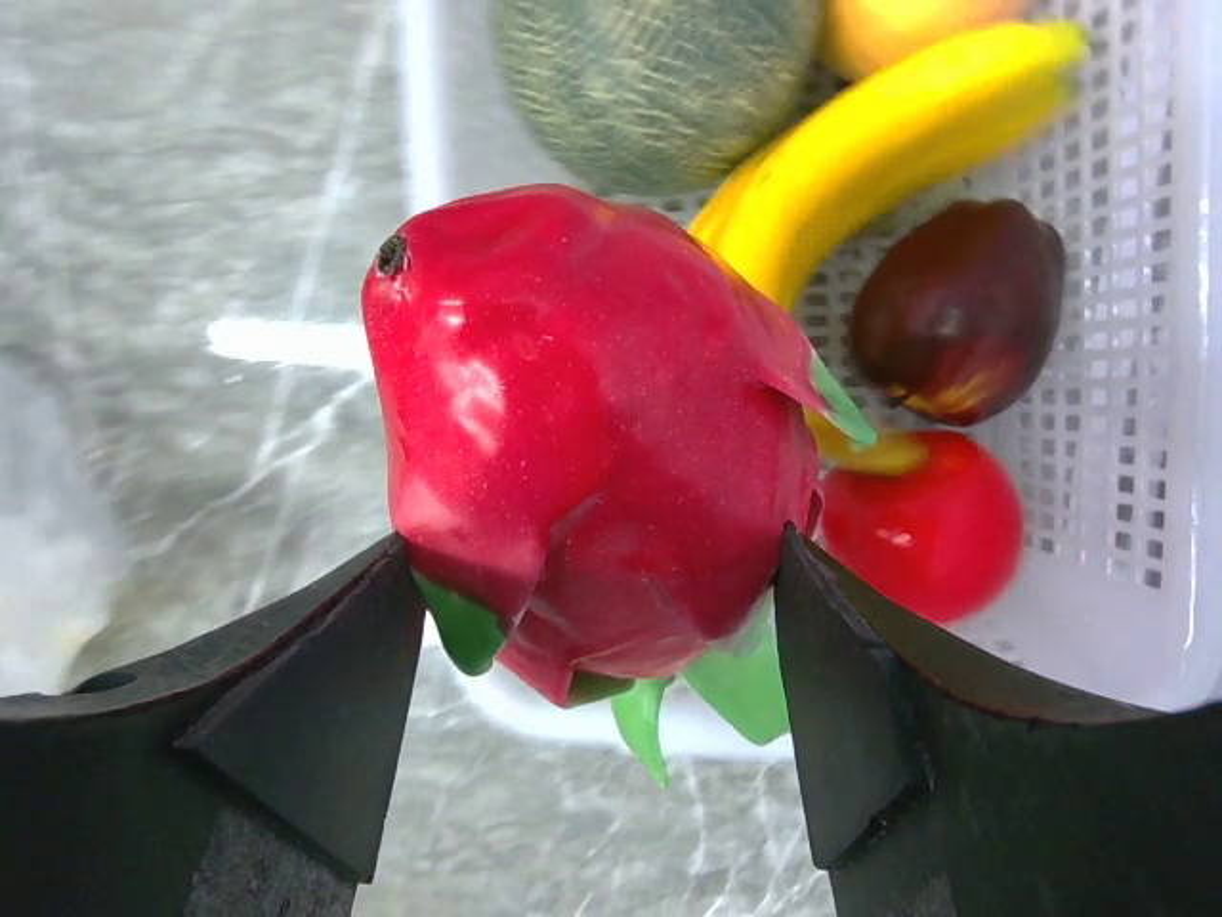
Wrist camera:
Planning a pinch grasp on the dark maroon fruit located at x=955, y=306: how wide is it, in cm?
7.2
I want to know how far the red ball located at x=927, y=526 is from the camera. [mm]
277
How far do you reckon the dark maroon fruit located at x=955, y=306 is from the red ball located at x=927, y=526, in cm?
8.1
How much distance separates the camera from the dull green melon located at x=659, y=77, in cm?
24.1
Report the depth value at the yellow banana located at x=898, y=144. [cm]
25.5
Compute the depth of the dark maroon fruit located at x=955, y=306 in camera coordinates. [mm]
270
